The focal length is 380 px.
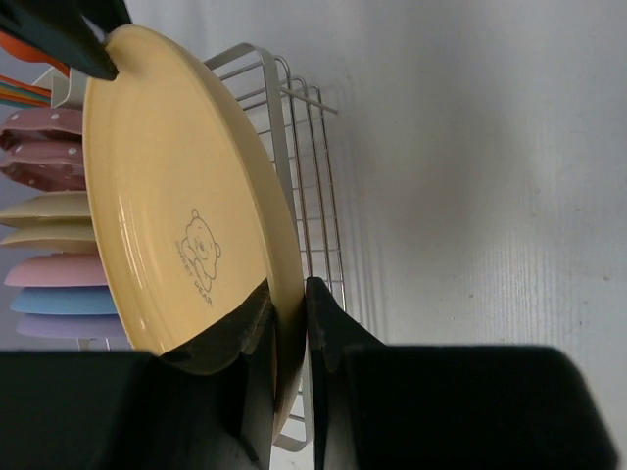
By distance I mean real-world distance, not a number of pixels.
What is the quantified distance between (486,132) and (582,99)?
5.9cm

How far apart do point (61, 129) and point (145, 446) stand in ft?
1.221

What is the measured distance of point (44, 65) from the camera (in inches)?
21.19

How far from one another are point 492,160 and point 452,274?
9.4cm

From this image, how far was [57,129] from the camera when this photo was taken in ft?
1.076

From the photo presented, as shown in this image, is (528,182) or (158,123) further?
(528,182)

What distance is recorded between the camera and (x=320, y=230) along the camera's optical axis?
1.247ft

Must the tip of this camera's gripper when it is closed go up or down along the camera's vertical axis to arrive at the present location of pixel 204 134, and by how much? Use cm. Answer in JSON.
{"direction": "up", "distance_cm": 6.0}

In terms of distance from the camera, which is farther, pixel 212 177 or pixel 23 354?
pixel 212 177

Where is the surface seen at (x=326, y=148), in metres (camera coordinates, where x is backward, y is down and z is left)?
(-0.361, -0.087, -0.016)

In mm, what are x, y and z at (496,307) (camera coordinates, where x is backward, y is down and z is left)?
(-293, 51, -144)

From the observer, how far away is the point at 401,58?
1.014 ft

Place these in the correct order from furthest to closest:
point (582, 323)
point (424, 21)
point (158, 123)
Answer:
point (424, 21)
point (582, 323)
point (158, 123)

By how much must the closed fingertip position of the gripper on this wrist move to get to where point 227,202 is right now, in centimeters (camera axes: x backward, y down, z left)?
(-1.1, -3.3, 2.9)

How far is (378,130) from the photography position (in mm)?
330

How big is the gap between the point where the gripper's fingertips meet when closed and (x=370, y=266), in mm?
214

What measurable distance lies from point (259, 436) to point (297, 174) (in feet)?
1.028

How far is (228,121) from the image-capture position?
0.387 feet

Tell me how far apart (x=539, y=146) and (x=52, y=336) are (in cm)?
42.2

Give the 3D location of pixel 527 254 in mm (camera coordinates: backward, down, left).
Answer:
(-275, 9, -158)

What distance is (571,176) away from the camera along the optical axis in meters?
0.252

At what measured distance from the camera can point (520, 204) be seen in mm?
273

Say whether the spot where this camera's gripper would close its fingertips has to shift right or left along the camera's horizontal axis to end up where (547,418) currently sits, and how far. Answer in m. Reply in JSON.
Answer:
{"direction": "right", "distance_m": 0.025}

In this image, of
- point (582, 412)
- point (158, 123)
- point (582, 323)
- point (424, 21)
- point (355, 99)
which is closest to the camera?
point (582, 412)

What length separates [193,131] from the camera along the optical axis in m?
0.163

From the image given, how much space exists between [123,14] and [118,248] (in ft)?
0.445

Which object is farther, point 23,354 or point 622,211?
point 622,211
